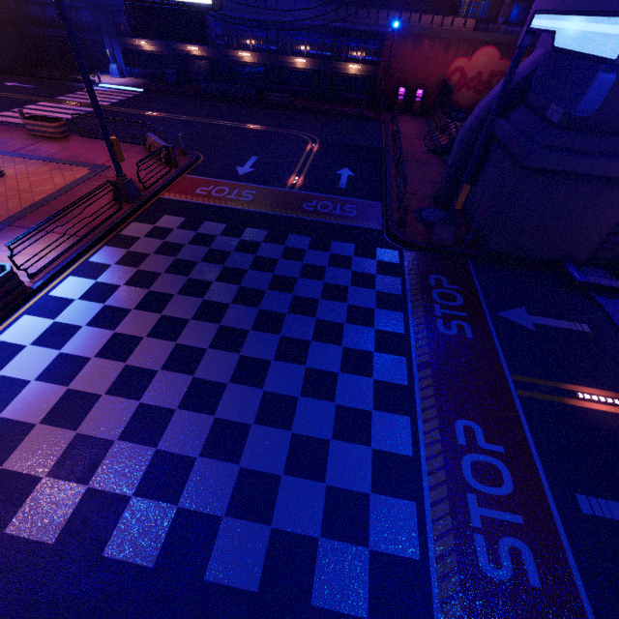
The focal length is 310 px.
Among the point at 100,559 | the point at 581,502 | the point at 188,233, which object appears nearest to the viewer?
the point at 100,559

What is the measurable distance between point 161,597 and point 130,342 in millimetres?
5690

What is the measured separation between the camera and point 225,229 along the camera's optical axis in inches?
506

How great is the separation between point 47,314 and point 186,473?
6.56 meters

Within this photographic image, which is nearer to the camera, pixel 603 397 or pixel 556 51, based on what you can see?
pixel 556 51

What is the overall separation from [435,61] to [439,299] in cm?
2702

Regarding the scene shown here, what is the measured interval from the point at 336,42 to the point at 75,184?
25351 mm

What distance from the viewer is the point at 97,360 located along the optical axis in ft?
26.3

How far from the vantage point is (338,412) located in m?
7.46

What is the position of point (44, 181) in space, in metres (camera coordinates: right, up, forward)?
(-12.25, 5.93, 14.33)

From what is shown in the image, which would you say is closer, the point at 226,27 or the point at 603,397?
the point at 603,397

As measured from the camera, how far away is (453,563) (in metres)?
5.56

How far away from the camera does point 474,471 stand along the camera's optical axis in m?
6.71

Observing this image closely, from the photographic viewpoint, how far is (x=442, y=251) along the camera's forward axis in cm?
1272

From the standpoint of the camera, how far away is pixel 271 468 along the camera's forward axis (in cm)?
647

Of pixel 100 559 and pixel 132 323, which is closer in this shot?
pixel 100 559

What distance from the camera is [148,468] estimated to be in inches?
248

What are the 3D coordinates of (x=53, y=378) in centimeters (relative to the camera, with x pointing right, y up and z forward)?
(-625, -169, 757)

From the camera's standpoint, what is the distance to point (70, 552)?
5297 mm

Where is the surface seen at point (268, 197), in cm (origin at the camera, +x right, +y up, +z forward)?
(-201, 547, 1516)

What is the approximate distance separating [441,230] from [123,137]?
20080mm

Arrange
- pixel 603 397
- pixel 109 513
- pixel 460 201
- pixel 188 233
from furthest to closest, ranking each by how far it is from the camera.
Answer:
pixel 188 233 > pixel 460 201 > pixel 603 397 > pixel 109 513

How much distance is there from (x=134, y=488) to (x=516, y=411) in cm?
887
